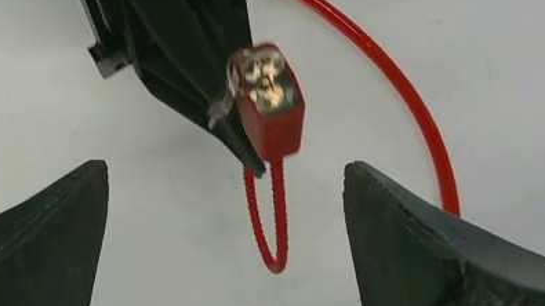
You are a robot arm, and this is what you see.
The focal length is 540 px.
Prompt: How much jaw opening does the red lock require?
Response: The red lock: about 23 millimeters.

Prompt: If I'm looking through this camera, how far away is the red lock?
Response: Looks like 183 millimeters.

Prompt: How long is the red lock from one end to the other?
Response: Roughly 43 millimeters at its longest.

